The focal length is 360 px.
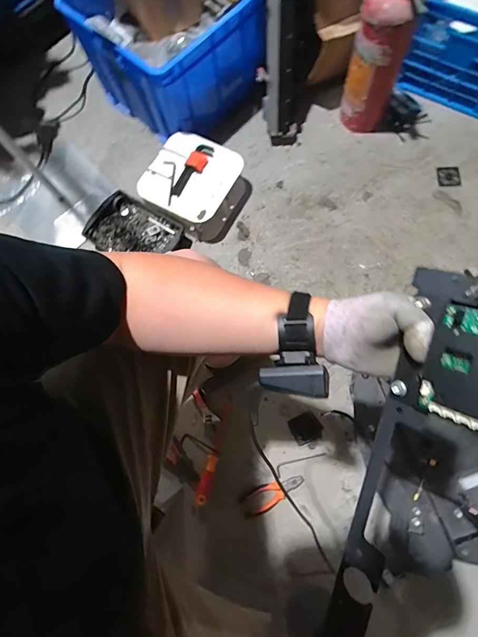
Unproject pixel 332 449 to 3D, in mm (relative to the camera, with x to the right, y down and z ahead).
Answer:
(226, 315, 870)

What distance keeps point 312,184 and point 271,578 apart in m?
1.018

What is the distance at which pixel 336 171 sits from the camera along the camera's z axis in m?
1.047

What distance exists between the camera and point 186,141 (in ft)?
3.245

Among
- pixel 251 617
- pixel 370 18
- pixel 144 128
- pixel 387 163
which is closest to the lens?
pixel 251 617

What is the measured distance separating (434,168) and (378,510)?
94.8 centimetres

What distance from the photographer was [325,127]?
1.103m

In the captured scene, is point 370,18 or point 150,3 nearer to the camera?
point 370,18

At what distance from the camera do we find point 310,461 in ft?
2.860

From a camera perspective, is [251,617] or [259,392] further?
[259,392]

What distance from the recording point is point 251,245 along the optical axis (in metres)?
1.027

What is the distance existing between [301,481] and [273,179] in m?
0.840

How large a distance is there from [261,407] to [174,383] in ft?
1.602

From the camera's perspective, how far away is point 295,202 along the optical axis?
1044mm

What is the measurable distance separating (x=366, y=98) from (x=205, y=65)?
0.449 meters

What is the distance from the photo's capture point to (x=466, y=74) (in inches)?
38.89

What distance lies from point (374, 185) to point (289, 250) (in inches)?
12.92

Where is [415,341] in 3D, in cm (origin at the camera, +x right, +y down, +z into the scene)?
(15.0, 1.9, 29.8)

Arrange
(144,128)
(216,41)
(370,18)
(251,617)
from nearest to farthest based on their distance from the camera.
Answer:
(251,617) < (370,18) < (216,41) < (144,128)

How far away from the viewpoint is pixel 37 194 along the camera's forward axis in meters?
1.084

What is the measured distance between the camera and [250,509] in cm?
85.1

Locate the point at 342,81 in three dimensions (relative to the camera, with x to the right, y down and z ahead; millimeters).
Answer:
(321, -739, 1067)

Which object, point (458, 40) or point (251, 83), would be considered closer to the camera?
point (458, 40)
